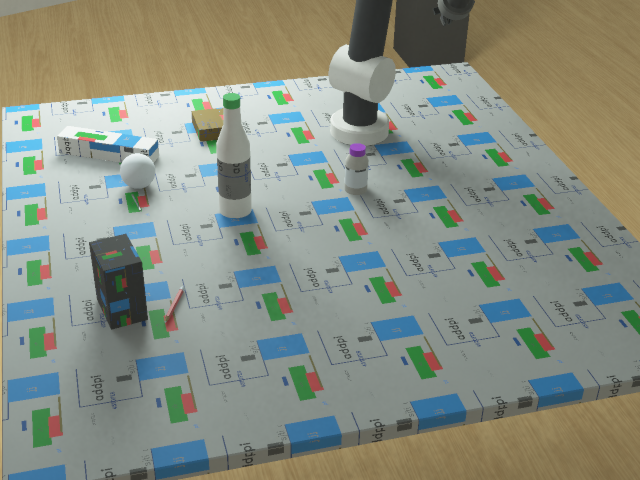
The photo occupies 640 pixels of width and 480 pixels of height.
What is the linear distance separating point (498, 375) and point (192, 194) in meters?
0.709

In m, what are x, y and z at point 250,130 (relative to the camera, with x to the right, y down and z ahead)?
(-0.148, -0.233, 2.047)

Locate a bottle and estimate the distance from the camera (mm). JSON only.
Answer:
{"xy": [233, 162], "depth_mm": 1698}

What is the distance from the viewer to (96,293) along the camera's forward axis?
1545 millimetres

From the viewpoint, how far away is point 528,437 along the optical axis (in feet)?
7.925

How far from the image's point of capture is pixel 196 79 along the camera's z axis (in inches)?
161.77

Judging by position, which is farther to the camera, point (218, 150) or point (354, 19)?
point (354, 19)

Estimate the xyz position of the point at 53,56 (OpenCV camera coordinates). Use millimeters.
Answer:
(-1187, -817, 4277)

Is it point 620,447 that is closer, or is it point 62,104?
point 62,104

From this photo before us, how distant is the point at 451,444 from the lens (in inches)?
94.12

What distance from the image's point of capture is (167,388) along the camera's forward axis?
1389 millimetres

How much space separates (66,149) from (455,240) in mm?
807

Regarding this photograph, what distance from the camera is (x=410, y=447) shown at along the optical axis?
2379mm

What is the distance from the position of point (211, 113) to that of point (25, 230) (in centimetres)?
51.0

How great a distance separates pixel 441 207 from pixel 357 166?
0.578 feet

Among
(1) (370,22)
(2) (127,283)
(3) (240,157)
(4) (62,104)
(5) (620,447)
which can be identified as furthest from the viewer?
(5) (620,447)

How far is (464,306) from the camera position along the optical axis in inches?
61.46

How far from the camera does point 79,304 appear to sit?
154.6cm
